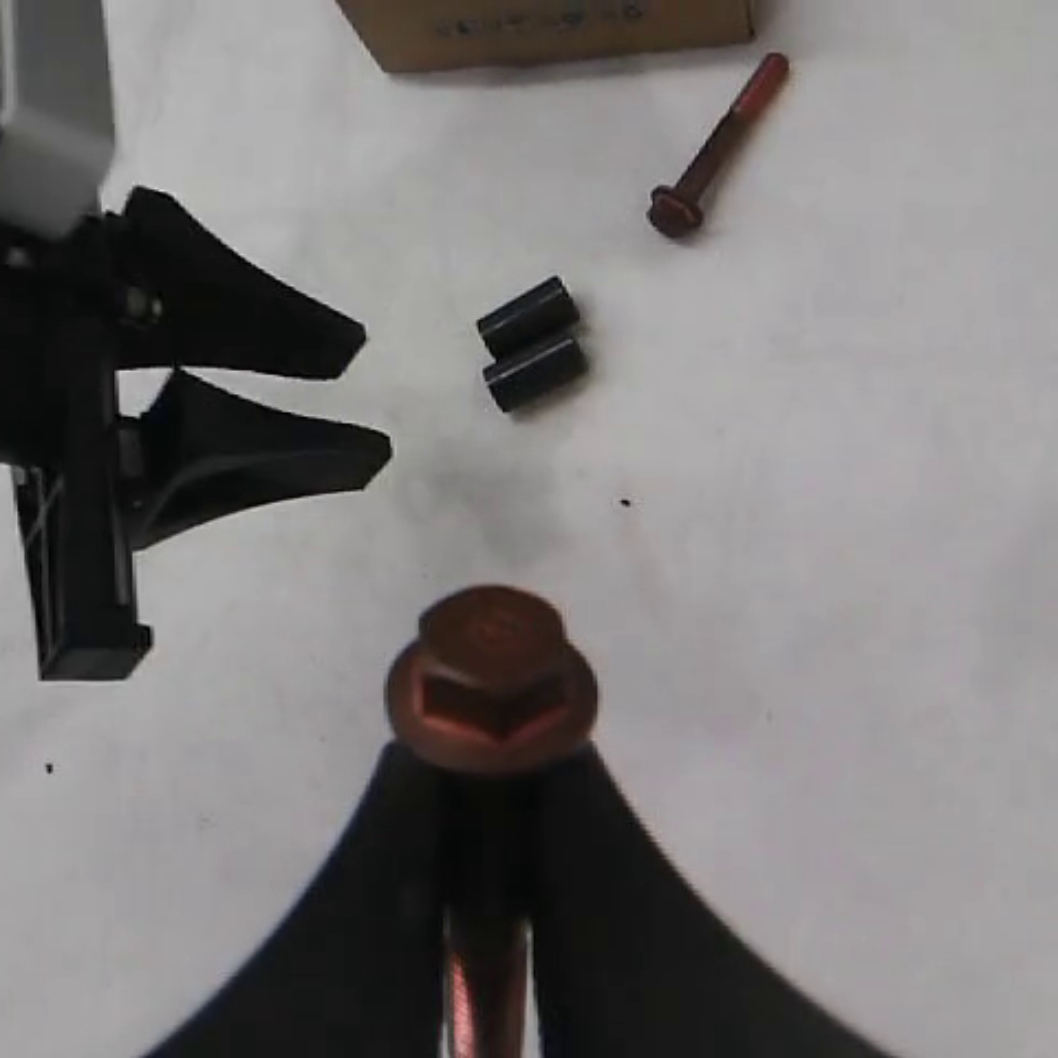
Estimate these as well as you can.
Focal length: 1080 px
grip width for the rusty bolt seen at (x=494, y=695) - 1.8 centimeters
